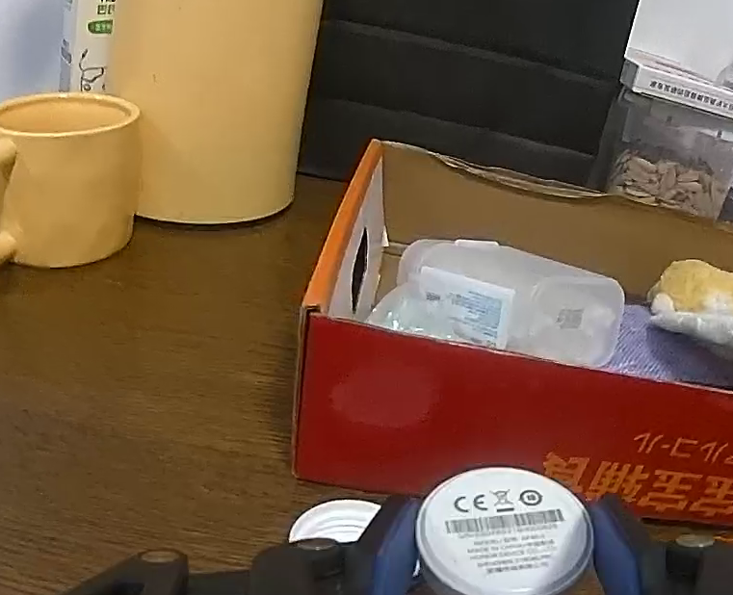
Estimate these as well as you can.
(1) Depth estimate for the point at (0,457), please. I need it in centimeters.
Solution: 25 cm
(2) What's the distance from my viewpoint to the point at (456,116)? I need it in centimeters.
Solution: 56 cm
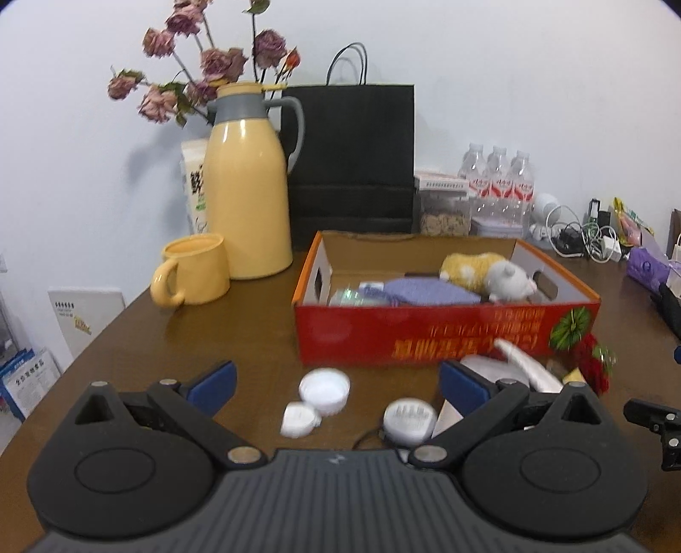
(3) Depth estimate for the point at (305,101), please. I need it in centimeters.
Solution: 53 cm
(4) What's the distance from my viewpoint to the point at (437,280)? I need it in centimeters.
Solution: 41 cm
